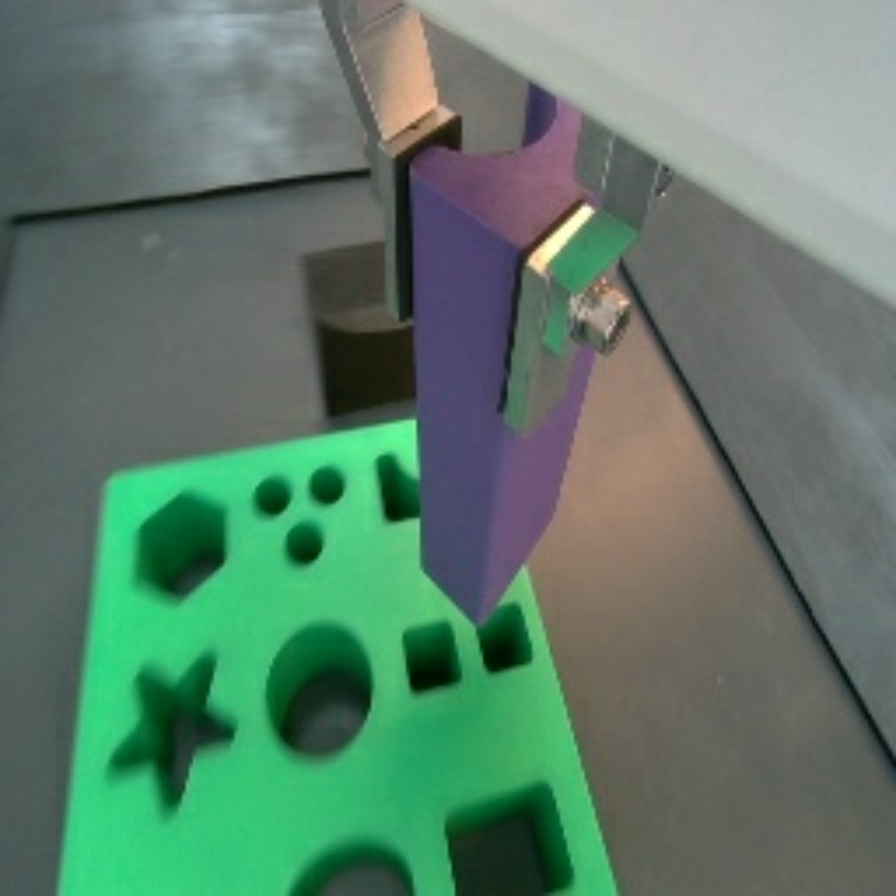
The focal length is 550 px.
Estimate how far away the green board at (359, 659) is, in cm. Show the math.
Actual size ≈ 23.4 cm
Edge pixels: (85, 659), (551, 659)
Apparent size = 551 − 85 = 466 px
Depth = focal length × actual size / apparent size = 550 × 23.4 / 466 = 27.6 cm
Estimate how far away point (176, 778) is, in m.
0.286
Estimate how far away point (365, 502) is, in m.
0.324
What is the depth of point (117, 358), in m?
0.426
